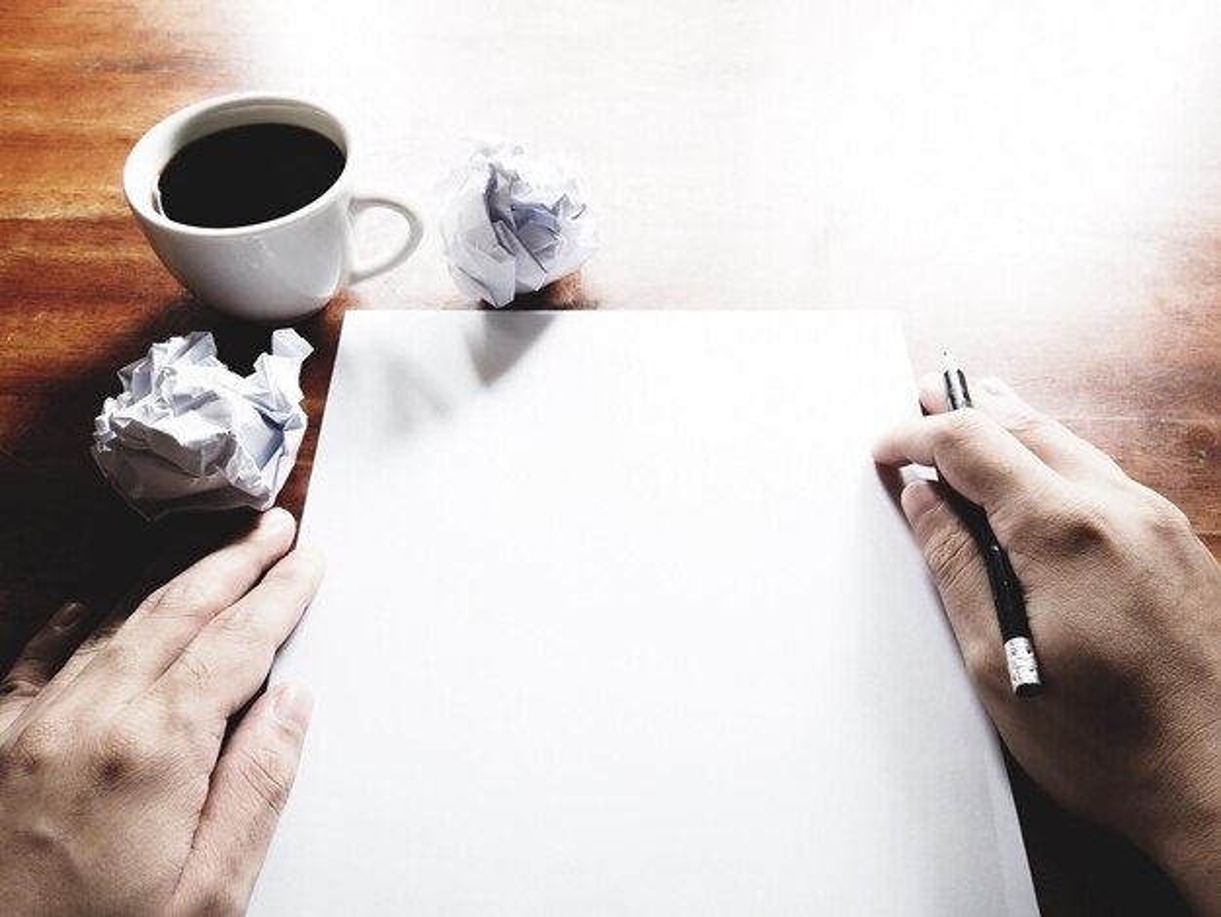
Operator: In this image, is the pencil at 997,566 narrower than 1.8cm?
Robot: yes
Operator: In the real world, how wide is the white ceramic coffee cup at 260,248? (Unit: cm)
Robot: 8
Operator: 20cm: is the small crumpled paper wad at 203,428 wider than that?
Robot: no
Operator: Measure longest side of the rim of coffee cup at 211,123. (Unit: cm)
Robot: 8
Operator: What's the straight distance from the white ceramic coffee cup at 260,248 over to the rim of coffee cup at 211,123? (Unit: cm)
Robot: 6
